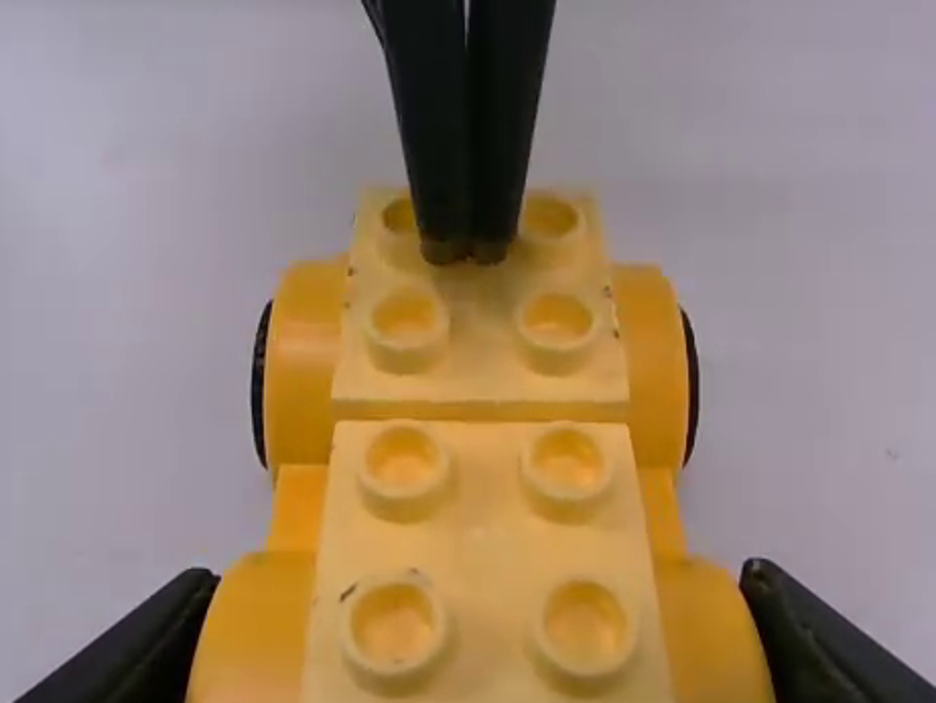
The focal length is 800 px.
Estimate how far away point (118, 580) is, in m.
0.115
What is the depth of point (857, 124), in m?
0.195
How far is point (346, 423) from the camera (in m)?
0.083
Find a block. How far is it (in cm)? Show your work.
Pixel: (488, 645)
Endpoints: (313, 608), (658, 608)
Apparent size = 658 - 313 = 345 px
Actual size ≈ 3.1 cm
Depth = focal length × actual size / apparent size = 800 × 3.1 / 345 = 7.2 cm
